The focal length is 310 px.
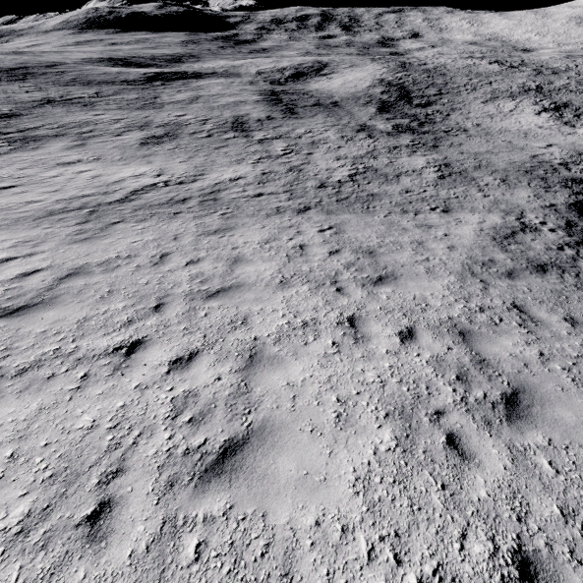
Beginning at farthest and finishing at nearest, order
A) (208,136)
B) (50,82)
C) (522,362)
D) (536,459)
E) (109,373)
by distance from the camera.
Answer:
(50,82) → (208,136) → (522,362) → (109,373) → (536,459)

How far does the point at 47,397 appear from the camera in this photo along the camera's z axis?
4.46 m

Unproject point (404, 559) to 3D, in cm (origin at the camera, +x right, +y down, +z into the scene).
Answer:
(104, 247, 286)

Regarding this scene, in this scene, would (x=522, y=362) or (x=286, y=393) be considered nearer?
(x=286, y=393)

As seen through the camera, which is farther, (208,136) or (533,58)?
(533,58)

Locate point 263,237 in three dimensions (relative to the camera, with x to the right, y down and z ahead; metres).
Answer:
(-0.93, -1.79, 10.52)

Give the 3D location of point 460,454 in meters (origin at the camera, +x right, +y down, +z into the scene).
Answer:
(2.07, 2.00, 3.85)

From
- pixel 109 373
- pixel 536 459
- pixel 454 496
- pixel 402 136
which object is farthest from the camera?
pixel 402 136

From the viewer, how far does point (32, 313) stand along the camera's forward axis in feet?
21.0

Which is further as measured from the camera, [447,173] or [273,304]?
[447,173]

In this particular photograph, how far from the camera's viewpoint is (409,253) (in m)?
9.93

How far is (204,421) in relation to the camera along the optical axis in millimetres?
4159

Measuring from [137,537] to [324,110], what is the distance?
40209 millimetres

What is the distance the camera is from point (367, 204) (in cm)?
1464

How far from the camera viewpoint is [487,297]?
771 centimetres

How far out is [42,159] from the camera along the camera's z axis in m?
19.6

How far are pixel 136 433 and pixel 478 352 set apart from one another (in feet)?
18.7

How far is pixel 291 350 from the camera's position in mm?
5506

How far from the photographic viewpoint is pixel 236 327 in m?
6.09

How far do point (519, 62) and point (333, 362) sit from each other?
3339 inches

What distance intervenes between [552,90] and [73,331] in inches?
2476

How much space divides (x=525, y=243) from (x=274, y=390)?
468 inches

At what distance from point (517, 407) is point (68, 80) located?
59.2 m
